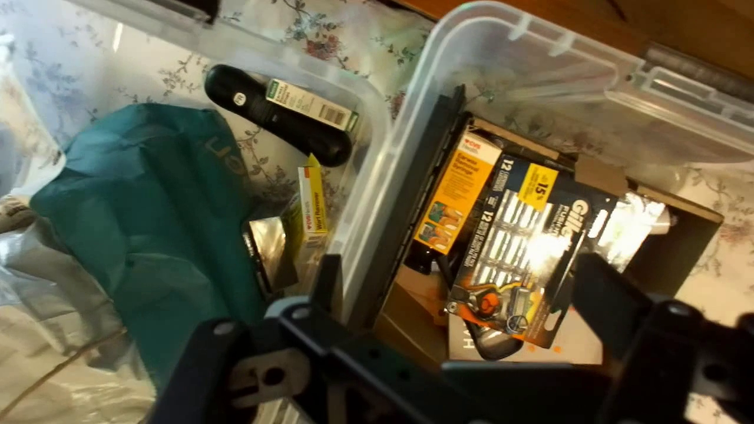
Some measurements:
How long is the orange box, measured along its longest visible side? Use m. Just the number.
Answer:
0.133
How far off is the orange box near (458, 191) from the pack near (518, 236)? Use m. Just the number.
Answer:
0.092
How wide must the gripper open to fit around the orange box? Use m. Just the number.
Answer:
0.046
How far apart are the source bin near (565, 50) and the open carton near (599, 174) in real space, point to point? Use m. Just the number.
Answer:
0.197
